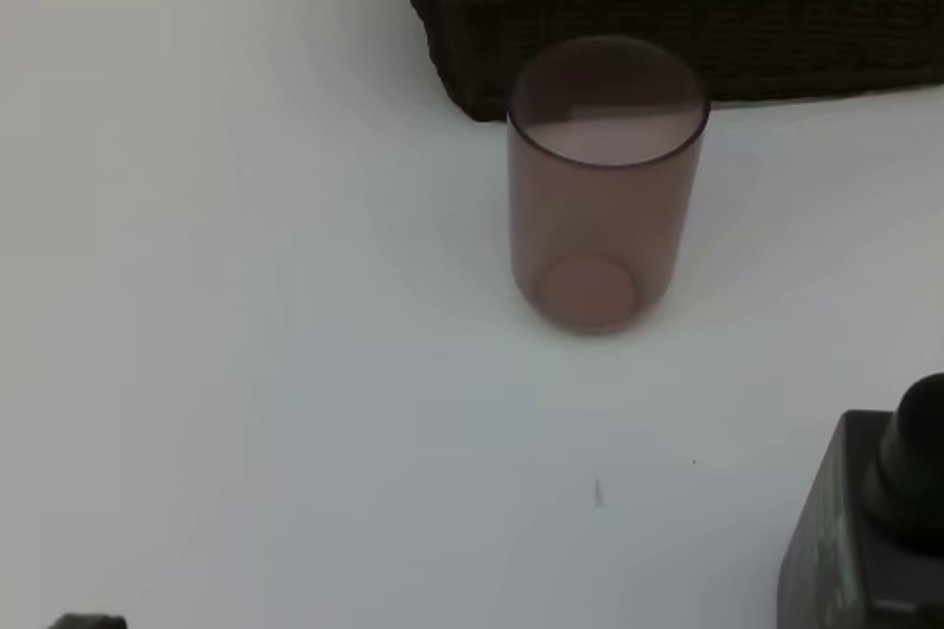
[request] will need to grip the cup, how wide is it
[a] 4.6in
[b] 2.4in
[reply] [b]
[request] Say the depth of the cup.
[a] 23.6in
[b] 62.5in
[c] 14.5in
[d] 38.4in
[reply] [c]
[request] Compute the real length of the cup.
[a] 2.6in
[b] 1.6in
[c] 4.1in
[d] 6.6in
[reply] [c]
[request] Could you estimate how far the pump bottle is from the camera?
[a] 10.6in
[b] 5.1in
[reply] [a]
